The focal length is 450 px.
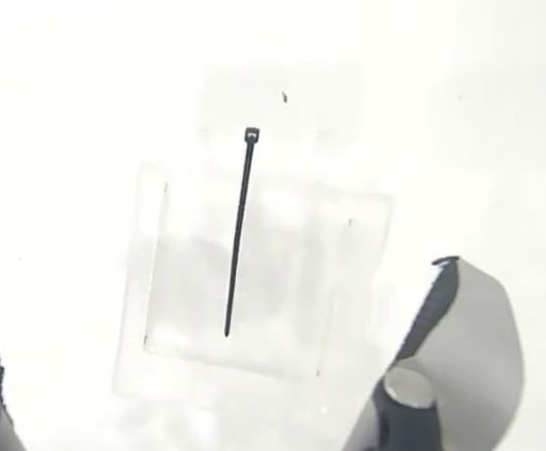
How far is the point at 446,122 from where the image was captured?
0.204m

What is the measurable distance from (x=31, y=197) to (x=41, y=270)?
0.116ft

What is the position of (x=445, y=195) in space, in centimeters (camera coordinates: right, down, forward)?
(7.4, -1.1, 20.6)

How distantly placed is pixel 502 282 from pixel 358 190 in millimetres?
77

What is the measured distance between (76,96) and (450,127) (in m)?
0.166

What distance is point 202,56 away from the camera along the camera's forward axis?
199 millimetres

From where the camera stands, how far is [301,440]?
0.696 ft

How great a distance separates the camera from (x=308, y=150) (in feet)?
0.667

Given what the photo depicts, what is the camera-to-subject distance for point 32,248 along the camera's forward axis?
0.665 feet

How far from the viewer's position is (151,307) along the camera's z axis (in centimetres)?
20.6

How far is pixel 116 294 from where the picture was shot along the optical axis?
0.674 ft

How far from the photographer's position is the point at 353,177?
205 millimetres

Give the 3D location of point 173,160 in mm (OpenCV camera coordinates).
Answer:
(-47, -29, 202)

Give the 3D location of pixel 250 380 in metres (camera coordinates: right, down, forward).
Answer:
(-0.012, 0.076, 0.210)

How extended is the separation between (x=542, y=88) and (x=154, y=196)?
17.1cm

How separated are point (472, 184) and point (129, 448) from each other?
207 millimetres

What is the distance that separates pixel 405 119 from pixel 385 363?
11.1 centimetres

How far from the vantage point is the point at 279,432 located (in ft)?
0.694
